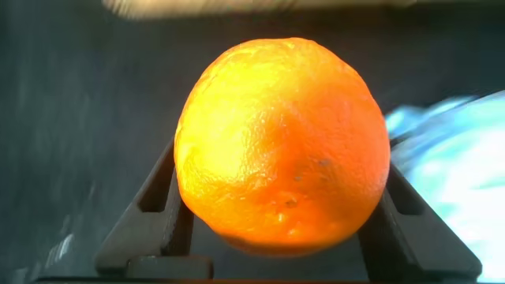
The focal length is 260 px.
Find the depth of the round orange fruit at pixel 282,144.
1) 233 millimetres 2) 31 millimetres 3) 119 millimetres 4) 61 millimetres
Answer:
4) 61 millimetres
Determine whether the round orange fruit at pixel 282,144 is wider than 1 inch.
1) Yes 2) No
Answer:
1) Yes
